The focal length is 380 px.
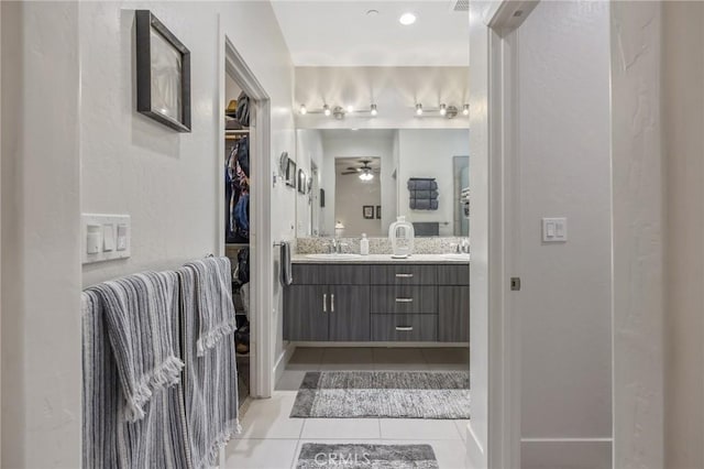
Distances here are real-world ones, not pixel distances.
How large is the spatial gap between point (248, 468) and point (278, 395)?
0.73m

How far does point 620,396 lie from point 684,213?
0.30 meters

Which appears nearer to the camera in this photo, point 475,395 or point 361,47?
point 475,395

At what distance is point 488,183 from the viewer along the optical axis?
1.53 meters

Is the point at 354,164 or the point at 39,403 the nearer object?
the point at 39,403

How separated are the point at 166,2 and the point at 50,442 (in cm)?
126

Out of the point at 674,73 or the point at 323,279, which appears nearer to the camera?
the point at 674,73

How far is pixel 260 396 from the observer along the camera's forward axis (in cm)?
243

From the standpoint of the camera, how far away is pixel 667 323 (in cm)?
49

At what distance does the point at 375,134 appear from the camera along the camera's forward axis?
3.59 m

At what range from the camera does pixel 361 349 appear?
3383 mm

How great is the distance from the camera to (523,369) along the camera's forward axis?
177cm

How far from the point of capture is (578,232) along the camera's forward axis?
1.74 m

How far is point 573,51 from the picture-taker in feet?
5.75

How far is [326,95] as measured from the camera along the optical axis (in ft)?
11.6

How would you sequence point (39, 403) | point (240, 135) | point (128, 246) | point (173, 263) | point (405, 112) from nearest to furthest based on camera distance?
1. point (39, 403)
2. point (128, 246)
3. point (173, 263)
4. point (240, 135)
5. point (405, 112)

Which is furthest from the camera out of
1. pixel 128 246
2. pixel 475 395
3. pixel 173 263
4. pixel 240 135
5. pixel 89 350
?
pixel 240 135

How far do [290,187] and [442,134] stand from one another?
154 cm

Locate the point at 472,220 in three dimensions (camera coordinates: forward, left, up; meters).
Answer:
(1.78, -0.57, 0.07)

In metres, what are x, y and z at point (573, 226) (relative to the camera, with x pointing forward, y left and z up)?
(1.75, -1.03, 0.04)

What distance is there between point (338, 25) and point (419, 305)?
7.17 feet

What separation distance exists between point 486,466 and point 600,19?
2070 millimetres

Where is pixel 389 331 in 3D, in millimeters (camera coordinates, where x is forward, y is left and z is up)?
(2898, -291, -748)
